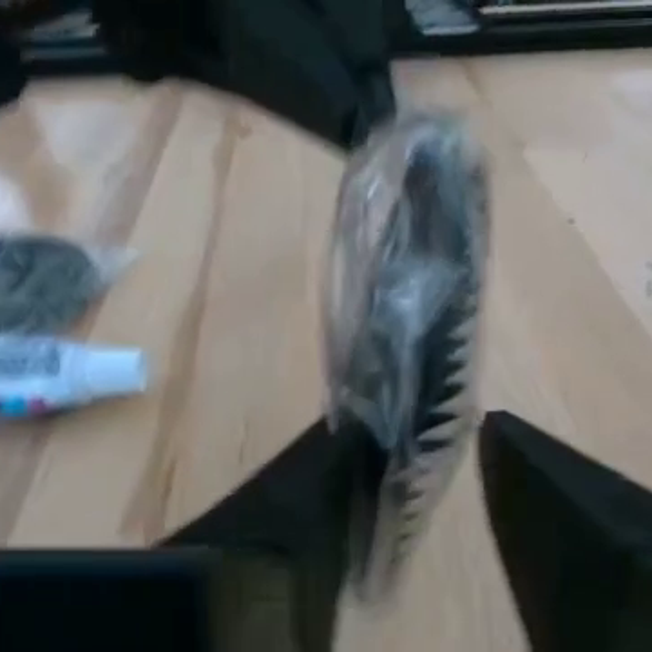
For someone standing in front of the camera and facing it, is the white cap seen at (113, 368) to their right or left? Right.
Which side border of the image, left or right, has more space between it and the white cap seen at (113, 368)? Right.
